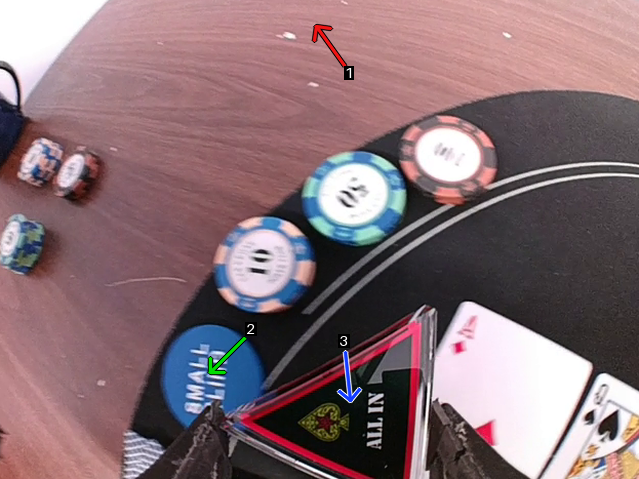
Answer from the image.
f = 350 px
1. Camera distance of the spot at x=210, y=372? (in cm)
Maybe 13.3 centimetres.
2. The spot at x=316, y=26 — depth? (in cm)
It's 20.0 centimetres away.
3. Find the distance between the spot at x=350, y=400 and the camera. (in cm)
Looks like 8.5 centimetres.
